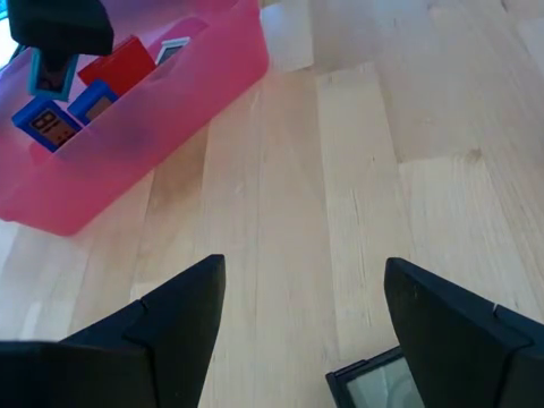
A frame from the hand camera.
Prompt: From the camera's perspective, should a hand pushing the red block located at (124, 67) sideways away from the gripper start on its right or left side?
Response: Right.

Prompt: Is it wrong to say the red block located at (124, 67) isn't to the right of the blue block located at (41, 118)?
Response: Yes.

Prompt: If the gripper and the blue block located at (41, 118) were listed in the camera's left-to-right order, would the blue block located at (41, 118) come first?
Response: Yes.

